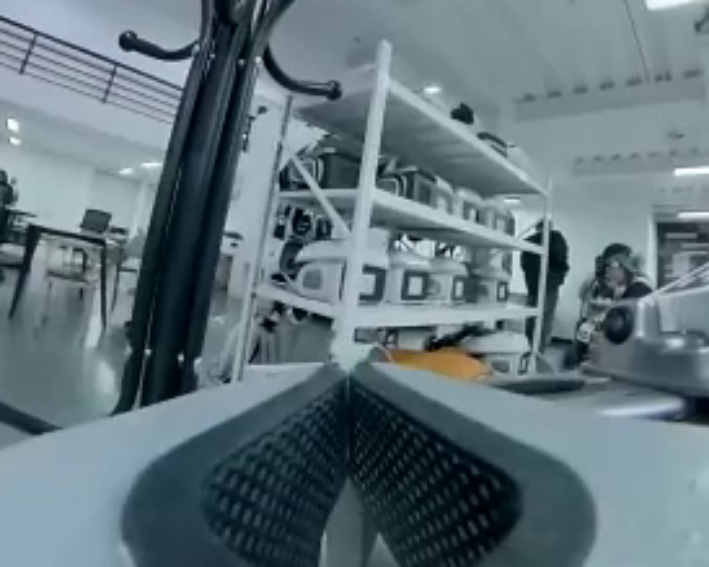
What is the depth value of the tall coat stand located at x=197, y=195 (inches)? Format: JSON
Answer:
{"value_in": 10.9}
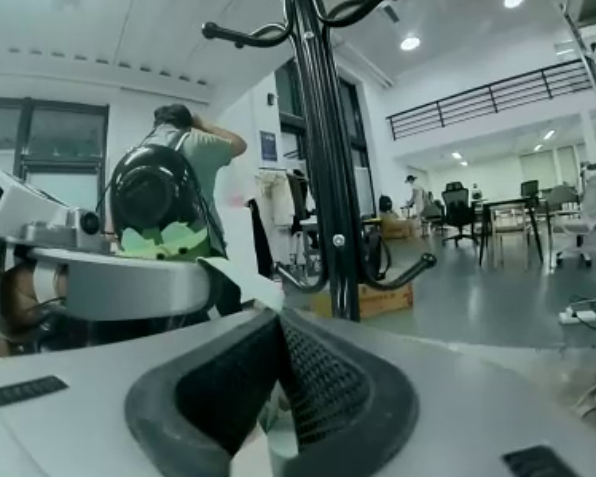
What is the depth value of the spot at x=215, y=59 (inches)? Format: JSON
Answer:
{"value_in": 82.3}
